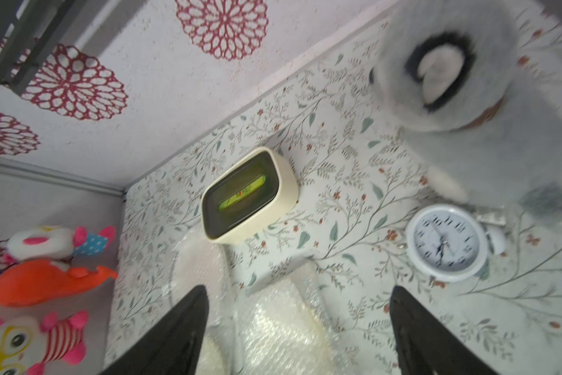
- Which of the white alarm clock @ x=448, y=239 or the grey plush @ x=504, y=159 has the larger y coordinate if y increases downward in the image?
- the white alarm clock
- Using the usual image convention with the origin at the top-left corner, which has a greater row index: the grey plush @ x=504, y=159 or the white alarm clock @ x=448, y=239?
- the white alarm clock
